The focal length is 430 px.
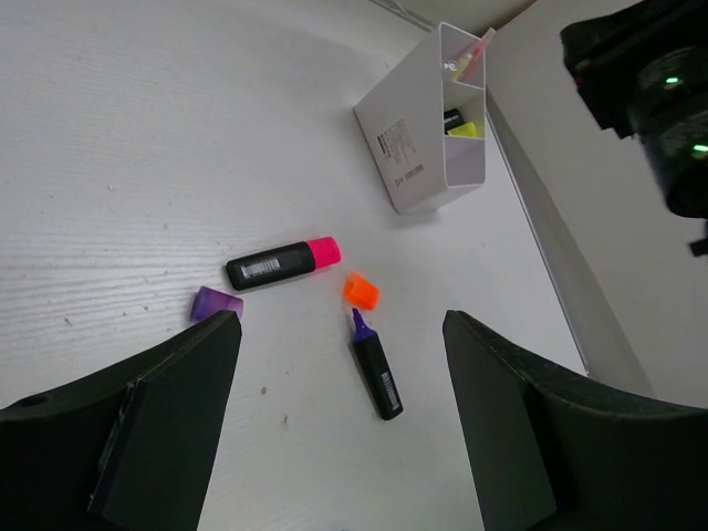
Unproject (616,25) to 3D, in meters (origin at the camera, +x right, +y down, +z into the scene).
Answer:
(0.176, -0.166, 0.290)

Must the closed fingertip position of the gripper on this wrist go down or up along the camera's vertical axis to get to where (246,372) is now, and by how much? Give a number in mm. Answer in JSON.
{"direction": "down", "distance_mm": 55}

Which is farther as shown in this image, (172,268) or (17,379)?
(172,268)

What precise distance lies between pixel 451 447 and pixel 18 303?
0.366 metres

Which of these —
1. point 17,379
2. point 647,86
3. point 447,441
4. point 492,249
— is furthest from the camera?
point 492,249

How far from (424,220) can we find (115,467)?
0.475m

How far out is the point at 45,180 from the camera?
0.261 metres

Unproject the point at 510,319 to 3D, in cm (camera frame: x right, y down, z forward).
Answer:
(20.7, 6.4, 58.2)

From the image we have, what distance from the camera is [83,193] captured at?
0.895ft

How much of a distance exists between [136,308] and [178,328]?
2.9cm

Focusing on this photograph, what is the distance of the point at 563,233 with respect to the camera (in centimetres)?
77.6

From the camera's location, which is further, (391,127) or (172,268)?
(391,127)

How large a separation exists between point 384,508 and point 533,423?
31.3 cm

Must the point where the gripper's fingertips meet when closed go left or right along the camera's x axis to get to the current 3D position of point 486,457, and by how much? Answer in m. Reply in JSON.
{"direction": "right", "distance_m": 0.037}

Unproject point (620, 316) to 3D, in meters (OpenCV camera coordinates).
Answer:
(0.448, 0.077, 0.731)

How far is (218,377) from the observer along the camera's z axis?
0.423 feet

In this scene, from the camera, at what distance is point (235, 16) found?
42.4 centimetres

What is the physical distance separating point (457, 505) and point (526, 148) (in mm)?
645

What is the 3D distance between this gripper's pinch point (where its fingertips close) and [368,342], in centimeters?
22.7

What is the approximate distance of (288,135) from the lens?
416mm

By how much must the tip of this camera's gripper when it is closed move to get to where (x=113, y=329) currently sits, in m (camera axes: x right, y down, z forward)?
(-0.141, 0.018, 0.109)

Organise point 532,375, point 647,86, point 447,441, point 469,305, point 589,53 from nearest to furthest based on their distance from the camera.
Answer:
point 532,375 < point 647,86 < point 589,53 < point 447,441 < point 469,305

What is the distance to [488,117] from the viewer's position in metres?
0.817

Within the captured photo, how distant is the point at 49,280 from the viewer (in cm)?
24.4

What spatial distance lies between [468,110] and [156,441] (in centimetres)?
49.2

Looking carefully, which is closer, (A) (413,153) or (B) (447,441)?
(B) (447,441)

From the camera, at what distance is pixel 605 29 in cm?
29.8
